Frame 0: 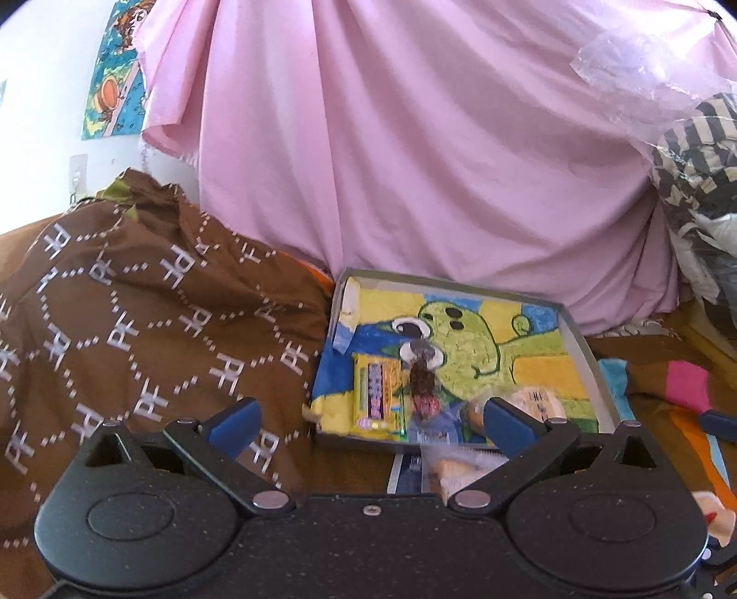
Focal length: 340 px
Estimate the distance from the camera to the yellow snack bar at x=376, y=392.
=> 34.5 cm
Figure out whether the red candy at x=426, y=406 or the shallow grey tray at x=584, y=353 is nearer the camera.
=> The red candy
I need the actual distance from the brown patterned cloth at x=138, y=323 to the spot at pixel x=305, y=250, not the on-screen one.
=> 24.5 cm
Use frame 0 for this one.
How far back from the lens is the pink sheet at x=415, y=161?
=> 43.7 cm
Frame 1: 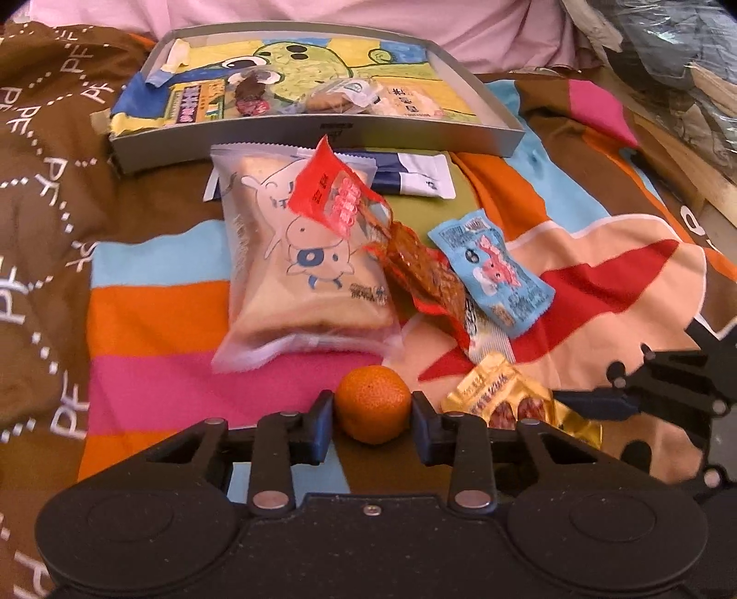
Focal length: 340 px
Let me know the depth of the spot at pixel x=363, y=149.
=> 23.9 cm
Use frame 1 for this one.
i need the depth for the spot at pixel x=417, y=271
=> 18.3 cm
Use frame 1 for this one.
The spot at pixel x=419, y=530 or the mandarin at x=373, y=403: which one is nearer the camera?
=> The spot at pixel x=419, y=530
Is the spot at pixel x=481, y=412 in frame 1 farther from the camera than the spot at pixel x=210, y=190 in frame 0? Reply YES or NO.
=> NO
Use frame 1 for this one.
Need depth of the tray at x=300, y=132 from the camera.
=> 21.4 cm
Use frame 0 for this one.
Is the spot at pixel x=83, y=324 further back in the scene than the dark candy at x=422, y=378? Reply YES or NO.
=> NO
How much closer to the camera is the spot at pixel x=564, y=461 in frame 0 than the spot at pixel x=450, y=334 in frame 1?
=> 12.8 cm
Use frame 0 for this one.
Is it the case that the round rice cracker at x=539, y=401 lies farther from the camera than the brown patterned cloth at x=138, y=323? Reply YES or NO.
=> YES
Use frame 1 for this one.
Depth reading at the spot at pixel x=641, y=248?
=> 22.8 cm
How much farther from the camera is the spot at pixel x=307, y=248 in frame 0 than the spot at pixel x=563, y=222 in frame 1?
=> 19.7 cm
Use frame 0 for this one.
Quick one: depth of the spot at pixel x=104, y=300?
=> 24.4 cm
